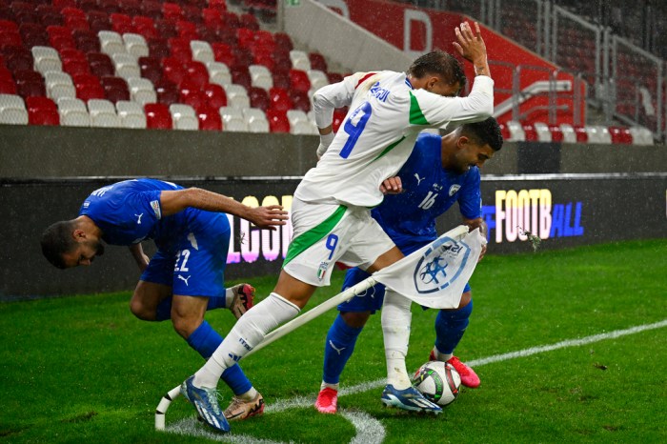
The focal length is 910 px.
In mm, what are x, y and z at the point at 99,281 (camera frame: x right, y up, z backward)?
(-2245, -571, -8719)

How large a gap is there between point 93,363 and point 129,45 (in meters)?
8.15

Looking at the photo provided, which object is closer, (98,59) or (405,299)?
(405,299)

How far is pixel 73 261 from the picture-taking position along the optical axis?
4020mm

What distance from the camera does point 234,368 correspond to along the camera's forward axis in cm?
438

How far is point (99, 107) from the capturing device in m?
10.9

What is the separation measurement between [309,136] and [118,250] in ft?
9.90

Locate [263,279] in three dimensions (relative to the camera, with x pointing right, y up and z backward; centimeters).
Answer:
(-75, -62, -973)

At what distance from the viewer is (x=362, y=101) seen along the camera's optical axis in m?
4.25

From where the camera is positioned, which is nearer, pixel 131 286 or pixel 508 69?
pixel 131 286

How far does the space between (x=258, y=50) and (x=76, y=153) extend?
6429 mm

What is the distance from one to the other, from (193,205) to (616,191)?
11.1 m

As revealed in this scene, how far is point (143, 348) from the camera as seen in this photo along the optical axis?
21.1 feet

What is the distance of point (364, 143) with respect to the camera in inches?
163

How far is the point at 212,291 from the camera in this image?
4363mm

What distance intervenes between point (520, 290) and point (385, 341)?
16.2 feet

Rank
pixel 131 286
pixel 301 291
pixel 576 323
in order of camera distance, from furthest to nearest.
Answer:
pixel 131 286, pixel 576 323, pixel 301 291

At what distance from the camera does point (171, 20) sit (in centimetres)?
1451

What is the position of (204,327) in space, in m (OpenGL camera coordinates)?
(-0.62, -0.51, -4.36)

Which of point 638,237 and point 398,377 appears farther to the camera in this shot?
point 638,237

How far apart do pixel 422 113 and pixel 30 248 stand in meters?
5.30

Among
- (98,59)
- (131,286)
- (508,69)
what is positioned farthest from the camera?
(508,69)

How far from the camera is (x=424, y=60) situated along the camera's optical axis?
434 centimetres
